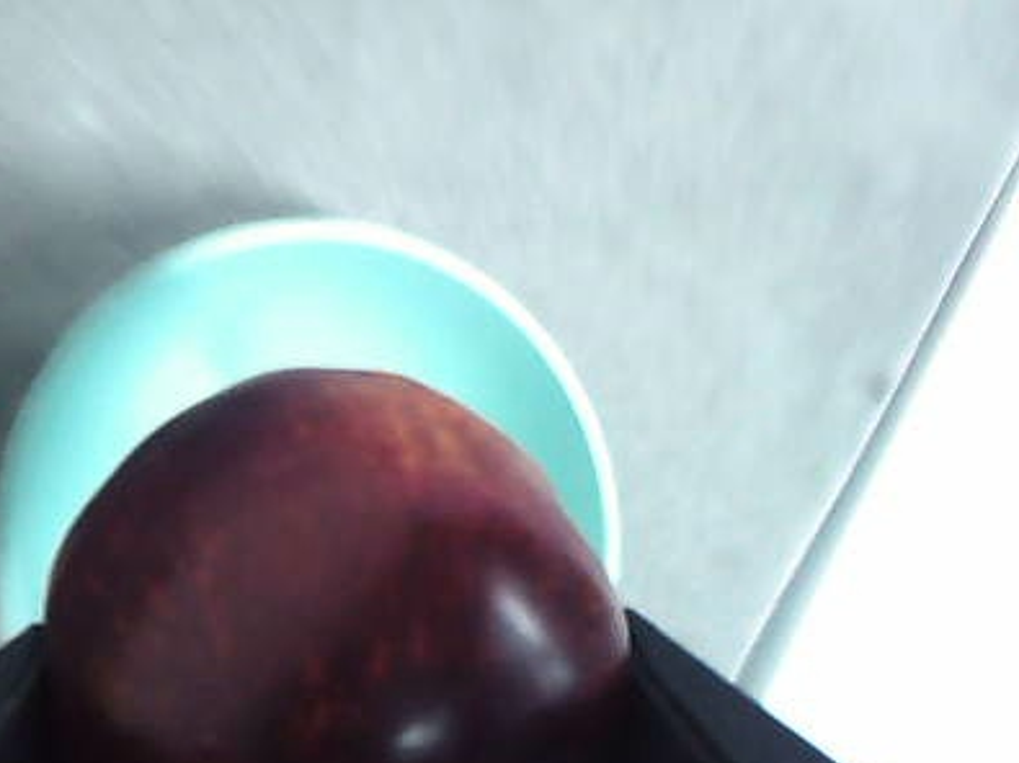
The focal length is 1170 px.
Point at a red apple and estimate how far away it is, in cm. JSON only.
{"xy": [339, 645], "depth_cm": 9.5}
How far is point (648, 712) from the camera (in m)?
0.102
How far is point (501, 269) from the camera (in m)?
0.302
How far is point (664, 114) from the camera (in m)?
0.323
